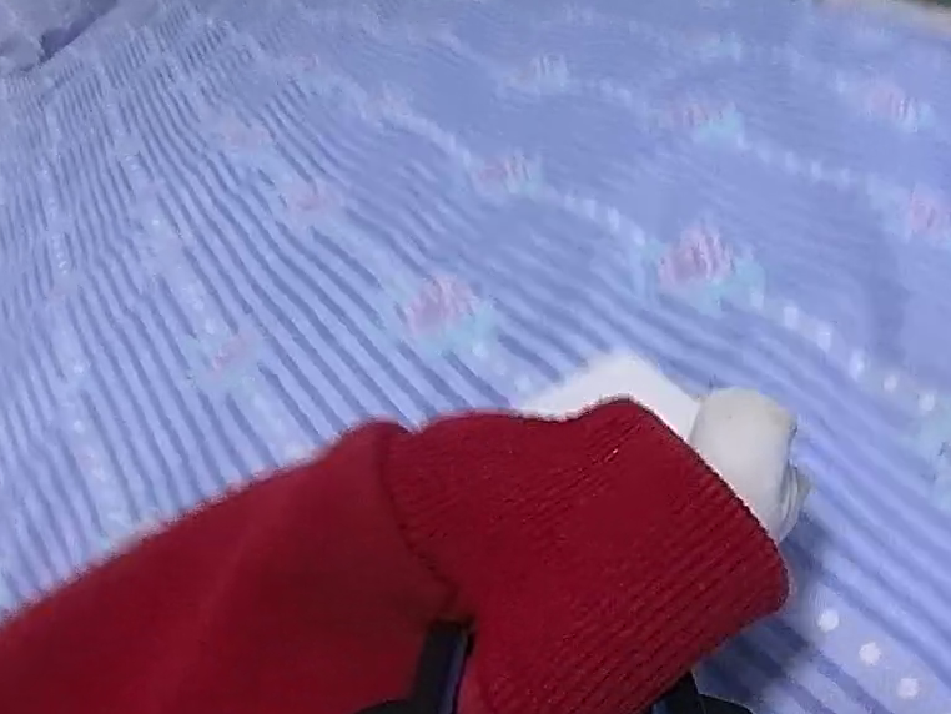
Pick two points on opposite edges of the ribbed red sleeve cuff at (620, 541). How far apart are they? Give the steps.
Physical size: about 4.2 cm
Endpoints: (466, 615), (729, 489)
Size in the image = sqrt((729 - 466)^2 + (615 - 489)^2) = 292 px
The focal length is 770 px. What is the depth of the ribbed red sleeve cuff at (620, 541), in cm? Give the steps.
Distance = focal length * physical size / size in the image = 770 * 4.2 / 292 = 11.1 cm
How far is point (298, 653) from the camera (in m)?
0.12
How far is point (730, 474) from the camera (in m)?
0.11
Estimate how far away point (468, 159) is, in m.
0.24
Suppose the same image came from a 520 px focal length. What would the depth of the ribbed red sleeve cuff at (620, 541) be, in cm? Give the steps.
Distance = focal length * physical size / size in the image = 520 * 4.2 / 292 = 7.5 cm
